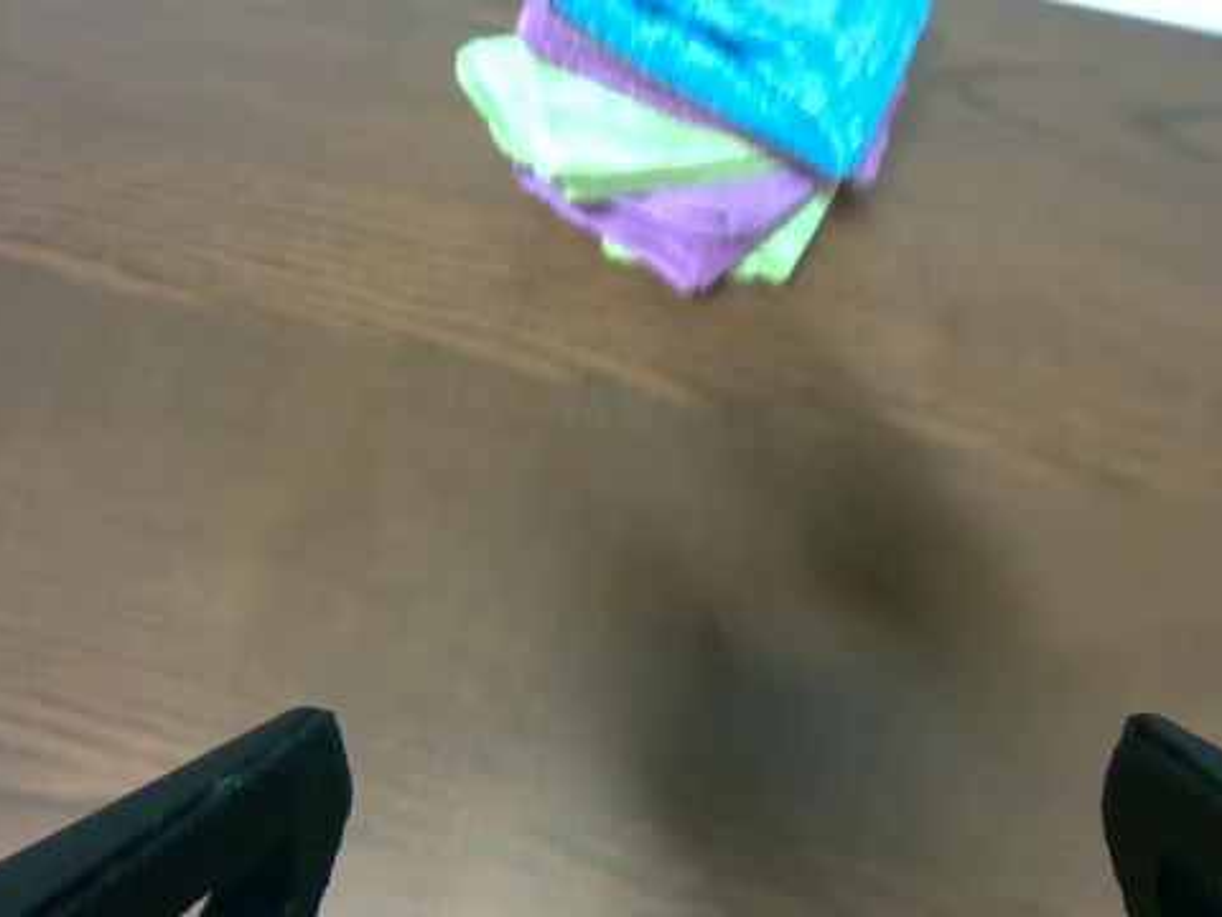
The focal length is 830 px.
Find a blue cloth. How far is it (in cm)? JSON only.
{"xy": [790, 64], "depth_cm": 30.5}
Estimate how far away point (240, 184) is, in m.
0.38
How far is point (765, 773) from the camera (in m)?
0.28
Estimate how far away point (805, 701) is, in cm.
29.0
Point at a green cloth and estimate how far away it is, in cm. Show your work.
Location: (596, 141)
Opposite edges: (579, 202), (626, 97)
Size in the image = sqrt((626 - 579)^2 + (202 - 97)^2) = 115 px
Physical size: about 4.5 cm
Distance = focal length * physical size / size in the image = 830 * 4.5 / 115 = 32.5 cm
